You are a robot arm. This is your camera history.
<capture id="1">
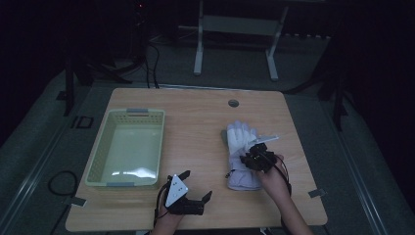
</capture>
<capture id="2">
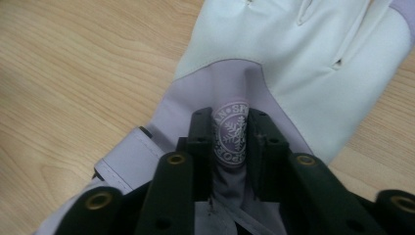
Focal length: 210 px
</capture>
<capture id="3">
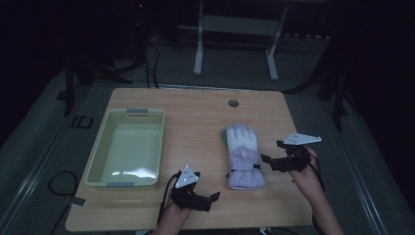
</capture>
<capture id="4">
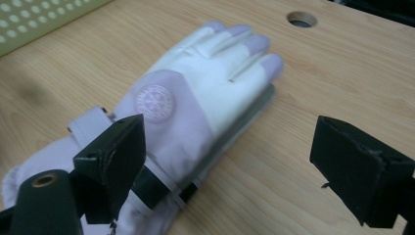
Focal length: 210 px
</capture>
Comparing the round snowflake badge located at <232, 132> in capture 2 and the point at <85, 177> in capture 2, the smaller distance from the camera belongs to the round snowflake badge located at <232, 132> in capture 2.
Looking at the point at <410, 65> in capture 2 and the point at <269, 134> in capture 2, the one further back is the point at <410, 65> in capture 2.
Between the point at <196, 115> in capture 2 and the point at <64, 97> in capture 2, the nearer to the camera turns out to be the point at <196, 115> in capture 2.
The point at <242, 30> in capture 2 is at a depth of 4.2 inches.
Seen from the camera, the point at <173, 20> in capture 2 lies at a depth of 8.1 inches.
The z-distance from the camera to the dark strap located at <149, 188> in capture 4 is 5.6 inches.
